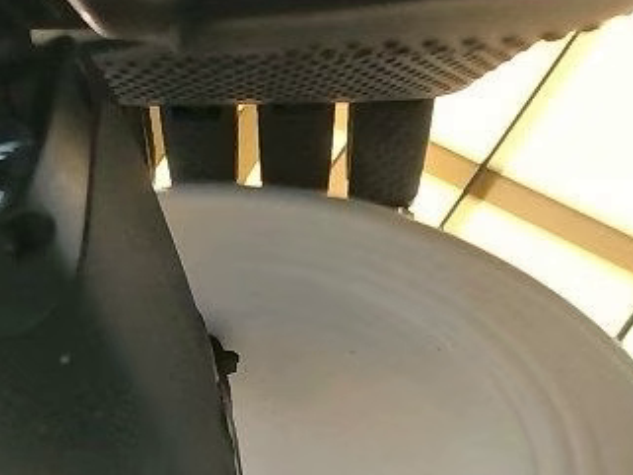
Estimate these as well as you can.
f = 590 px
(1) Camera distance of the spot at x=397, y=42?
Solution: 64 mm
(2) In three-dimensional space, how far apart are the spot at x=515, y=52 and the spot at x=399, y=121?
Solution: 46 mm
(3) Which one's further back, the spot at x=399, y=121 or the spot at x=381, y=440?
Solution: the spot at x=381, y=440
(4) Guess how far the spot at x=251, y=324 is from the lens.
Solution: 127 mm
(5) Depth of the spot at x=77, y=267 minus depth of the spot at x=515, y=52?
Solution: -22 mm
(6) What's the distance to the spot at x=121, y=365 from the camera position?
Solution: 58 mm
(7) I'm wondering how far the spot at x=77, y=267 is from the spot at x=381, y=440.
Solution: 112 mm
